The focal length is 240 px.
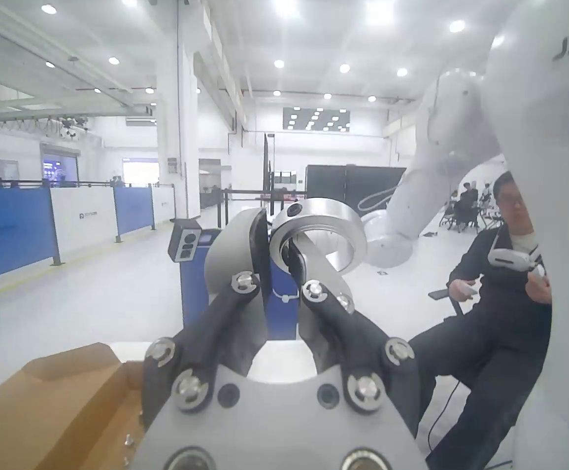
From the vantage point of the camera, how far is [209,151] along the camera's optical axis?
6.877m

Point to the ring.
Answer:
(321,218)

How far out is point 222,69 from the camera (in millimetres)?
5978

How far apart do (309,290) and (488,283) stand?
1217mm

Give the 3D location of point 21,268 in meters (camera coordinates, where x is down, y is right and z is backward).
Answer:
(0.433, -3.346, -2.732)

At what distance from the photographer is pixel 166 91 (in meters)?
5.147

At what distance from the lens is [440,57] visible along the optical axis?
5698mm

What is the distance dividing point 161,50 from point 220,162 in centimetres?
294.4

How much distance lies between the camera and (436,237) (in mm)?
5299

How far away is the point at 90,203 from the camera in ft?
12.049

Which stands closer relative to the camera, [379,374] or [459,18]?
[379,374]

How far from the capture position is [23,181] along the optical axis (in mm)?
2747

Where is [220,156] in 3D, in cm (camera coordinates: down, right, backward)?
(-234.7, -191.9, -697.3)

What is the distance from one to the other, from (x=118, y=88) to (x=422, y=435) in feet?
24.902

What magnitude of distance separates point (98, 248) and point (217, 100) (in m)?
5.225

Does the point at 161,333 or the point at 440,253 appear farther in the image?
the point at 440,253

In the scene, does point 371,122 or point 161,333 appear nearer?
point 161,333

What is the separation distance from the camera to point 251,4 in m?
4.926
